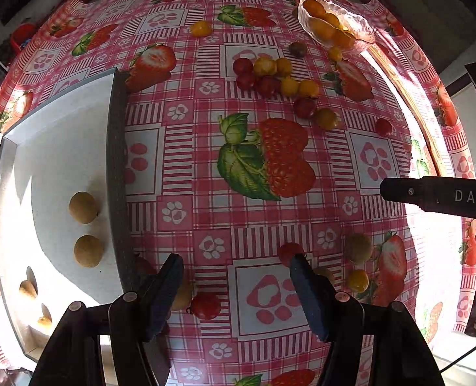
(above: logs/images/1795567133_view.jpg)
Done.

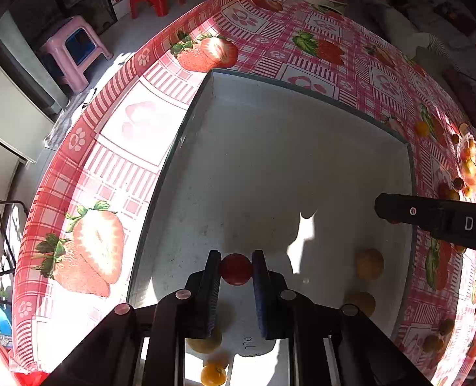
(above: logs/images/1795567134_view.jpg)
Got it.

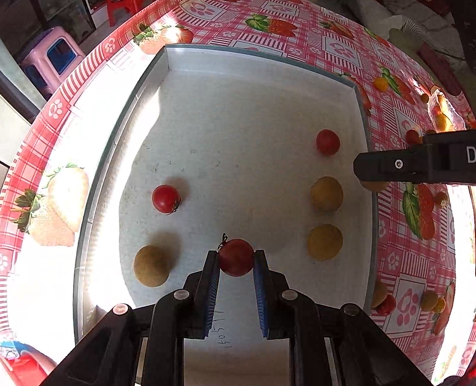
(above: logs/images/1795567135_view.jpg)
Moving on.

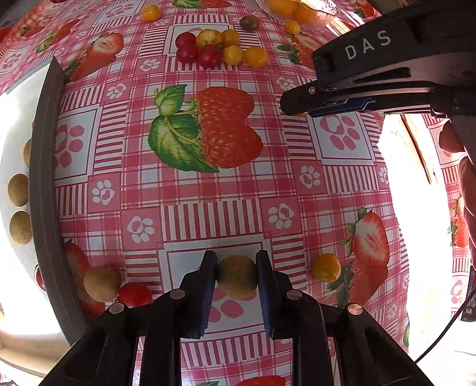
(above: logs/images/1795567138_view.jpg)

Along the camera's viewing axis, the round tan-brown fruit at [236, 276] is 10.3cm out.
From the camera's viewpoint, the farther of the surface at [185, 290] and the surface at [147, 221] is the surface at [147, 221].
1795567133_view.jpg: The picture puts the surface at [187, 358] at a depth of 12.9cm.
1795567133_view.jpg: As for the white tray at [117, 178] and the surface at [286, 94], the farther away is the surface at [286, 94].
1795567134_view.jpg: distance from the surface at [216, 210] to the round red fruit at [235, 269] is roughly 5.4cm
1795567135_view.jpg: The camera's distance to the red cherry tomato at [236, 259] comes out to 11.1cm.
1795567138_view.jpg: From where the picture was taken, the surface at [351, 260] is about 14.6cm away.
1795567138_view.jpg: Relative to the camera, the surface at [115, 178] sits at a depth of 12.7cm.
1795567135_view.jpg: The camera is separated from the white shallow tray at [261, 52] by 16.7cm.
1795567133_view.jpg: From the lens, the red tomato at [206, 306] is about 12.9cm away.
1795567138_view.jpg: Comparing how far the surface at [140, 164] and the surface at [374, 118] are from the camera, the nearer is the surface at [140, 164].
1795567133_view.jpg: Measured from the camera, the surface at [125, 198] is 15.1cm away.
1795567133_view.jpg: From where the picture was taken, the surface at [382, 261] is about 16.2cm away.
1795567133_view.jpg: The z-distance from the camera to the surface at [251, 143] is 17.3cm.
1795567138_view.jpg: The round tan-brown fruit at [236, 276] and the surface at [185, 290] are 3.3cm apart.
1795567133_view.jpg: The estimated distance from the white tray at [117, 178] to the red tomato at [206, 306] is 12.0cm.
